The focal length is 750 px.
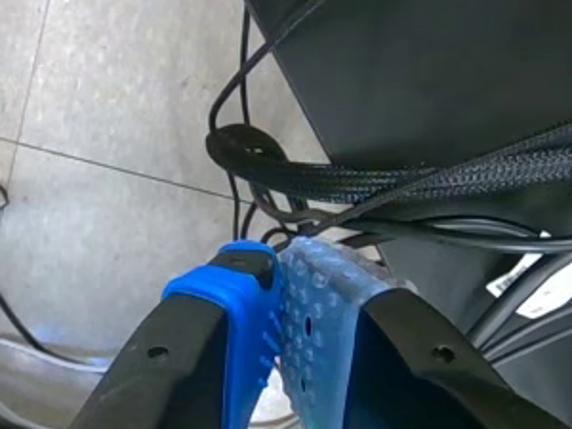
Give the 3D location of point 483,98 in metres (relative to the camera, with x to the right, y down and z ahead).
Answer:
(0.082, -0.049, 0.325)

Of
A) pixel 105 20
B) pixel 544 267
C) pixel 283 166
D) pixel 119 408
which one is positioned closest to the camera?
pixel 119 408

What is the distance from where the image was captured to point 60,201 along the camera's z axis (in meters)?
0.886

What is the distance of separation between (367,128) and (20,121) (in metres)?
0.659

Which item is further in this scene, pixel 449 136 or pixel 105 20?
pixel 105 20

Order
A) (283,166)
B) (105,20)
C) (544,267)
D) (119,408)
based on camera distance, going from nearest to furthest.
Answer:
(119,408)
(544,267)
(283,166)
(105,20)

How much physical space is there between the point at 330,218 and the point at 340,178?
0.020 m

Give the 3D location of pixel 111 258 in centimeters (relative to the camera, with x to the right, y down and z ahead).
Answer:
(-21.1, 5.3, 89.0)

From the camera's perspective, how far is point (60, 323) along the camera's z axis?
2.954ft

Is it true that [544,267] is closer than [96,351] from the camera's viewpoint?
Yes

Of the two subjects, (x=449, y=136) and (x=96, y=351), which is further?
(x=96, y=351)

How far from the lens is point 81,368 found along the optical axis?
35.71 inches

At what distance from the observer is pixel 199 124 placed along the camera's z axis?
2.859 ft

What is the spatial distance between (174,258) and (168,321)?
0.805 m

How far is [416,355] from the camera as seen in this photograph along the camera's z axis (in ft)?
0.282

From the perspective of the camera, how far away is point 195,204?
880 mm

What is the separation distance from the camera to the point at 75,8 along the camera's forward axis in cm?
86.6

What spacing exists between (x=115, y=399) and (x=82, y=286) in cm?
85.4

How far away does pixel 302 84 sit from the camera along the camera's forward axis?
330 mm

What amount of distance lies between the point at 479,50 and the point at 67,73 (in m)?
0.652

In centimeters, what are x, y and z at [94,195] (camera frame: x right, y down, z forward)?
(-23.0, -2.3, 88.4)

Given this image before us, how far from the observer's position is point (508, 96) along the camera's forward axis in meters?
0.325

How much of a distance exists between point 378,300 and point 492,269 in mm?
242
